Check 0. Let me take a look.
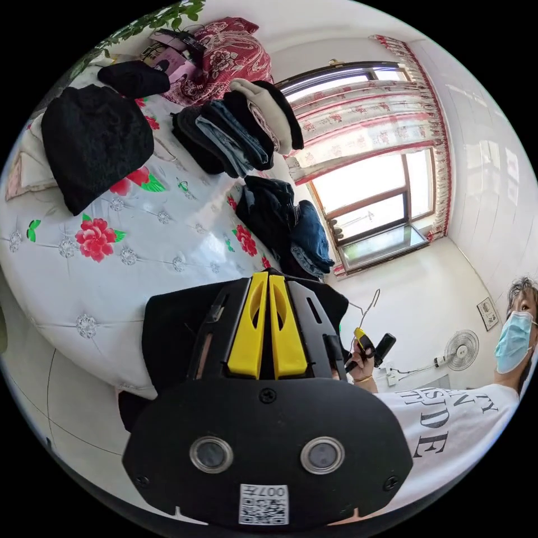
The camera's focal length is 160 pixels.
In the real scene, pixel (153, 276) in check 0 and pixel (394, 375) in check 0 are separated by 269.4 centimeters, point to point.
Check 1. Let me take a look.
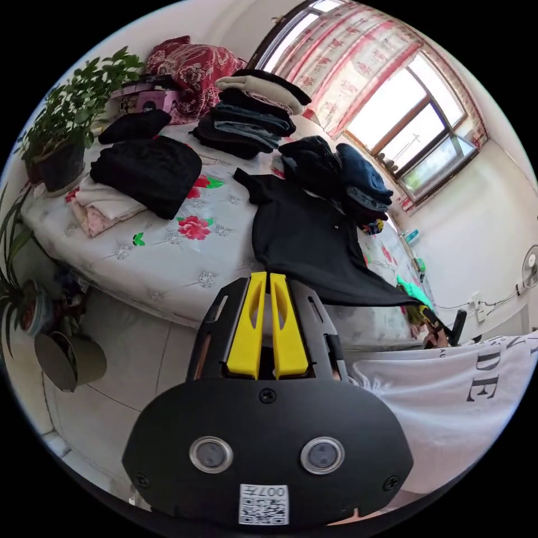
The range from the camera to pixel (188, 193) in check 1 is 39.0 centimeters.
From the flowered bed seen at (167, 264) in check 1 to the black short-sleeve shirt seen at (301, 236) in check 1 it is 45.7 centimeters.
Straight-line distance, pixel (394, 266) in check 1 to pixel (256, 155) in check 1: 131.4 centimeters.
